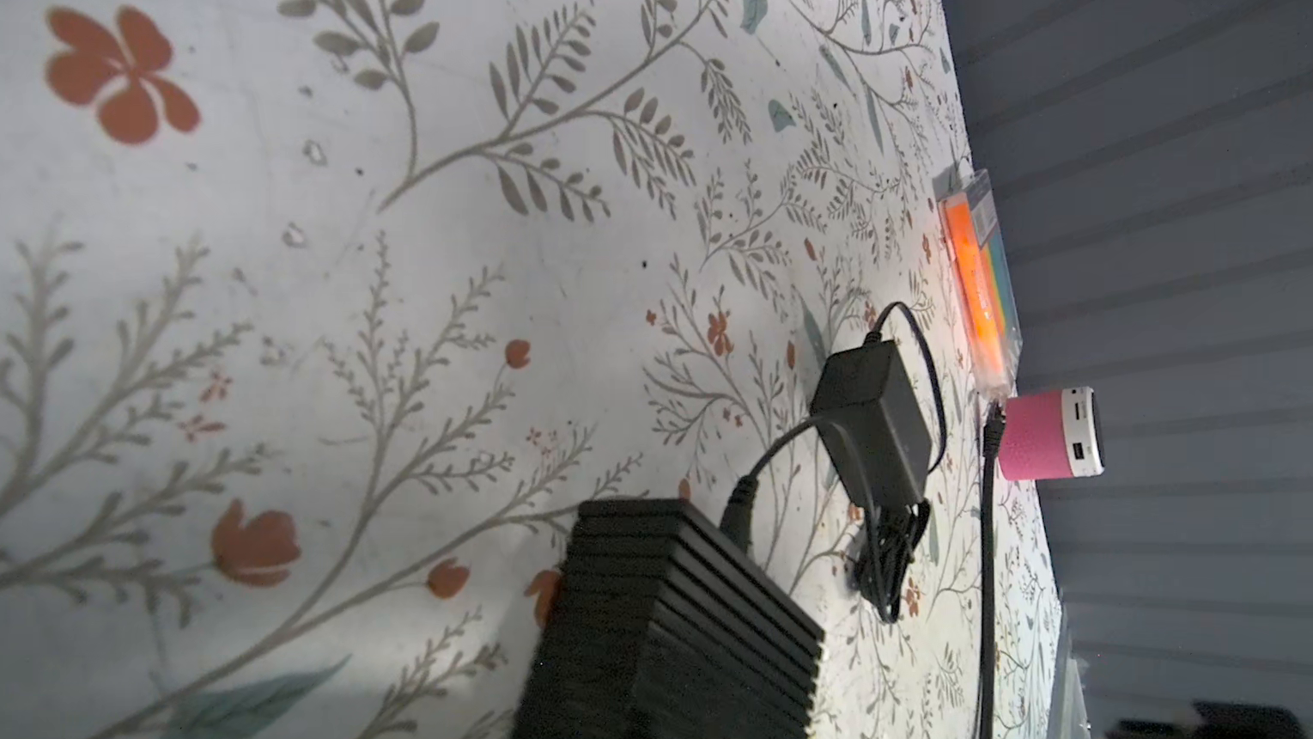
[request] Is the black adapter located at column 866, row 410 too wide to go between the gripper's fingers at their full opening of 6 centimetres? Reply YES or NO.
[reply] NO.
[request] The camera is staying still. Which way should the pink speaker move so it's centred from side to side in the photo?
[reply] left
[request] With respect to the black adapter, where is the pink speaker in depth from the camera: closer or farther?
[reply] farther
